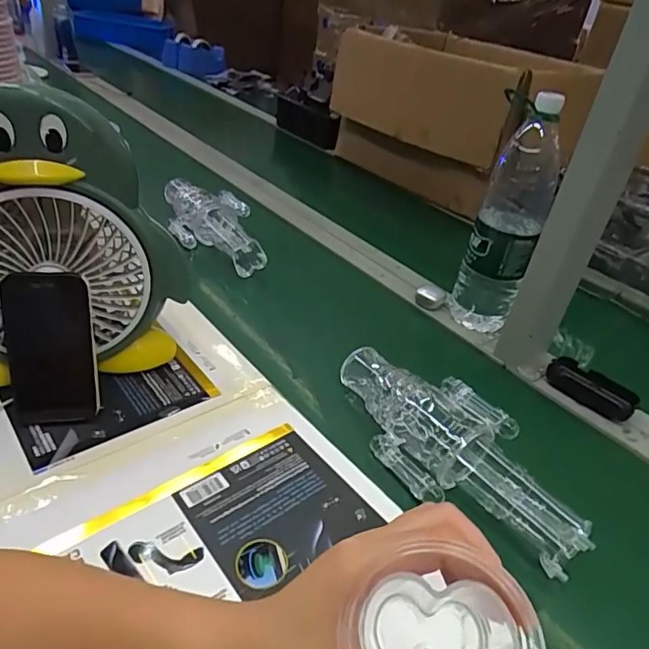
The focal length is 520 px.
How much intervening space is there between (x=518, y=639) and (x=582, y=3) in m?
2.74

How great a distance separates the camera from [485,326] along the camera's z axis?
77.1cm

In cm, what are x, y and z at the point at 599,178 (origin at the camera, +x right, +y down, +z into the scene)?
(29.4, -15.7, 55.3)

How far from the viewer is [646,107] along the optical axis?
524 millimetres

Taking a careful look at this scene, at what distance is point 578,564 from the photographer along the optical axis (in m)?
0.49

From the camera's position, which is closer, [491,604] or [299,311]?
[491,604]

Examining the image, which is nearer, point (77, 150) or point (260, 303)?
point (77, 150)

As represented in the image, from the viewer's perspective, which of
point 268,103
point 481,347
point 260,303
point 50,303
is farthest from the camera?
point 268,103

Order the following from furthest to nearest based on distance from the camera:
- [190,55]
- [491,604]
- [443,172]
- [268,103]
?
1. [190,55]
2. [268,103]
3. [443,172]
4. [491,604]

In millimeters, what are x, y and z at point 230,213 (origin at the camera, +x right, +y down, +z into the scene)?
(-160, -189, 880)

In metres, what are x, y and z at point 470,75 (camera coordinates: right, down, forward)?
(0.243, -0.413, 0.855)

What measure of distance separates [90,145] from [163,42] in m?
2.01

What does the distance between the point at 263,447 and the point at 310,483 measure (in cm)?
6.2

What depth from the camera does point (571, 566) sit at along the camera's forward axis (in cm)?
48.9

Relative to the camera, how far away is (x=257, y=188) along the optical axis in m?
1.14

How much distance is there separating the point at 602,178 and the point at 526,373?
0.856ft

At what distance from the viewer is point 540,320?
2.231 feet

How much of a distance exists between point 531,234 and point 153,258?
1.535ft

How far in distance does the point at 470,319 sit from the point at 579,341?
279 millimetres

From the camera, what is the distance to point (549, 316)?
684mm

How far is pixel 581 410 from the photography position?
65.2 cm

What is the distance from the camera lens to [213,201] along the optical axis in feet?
2.89

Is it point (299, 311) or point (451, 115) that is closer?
point (299, 311)
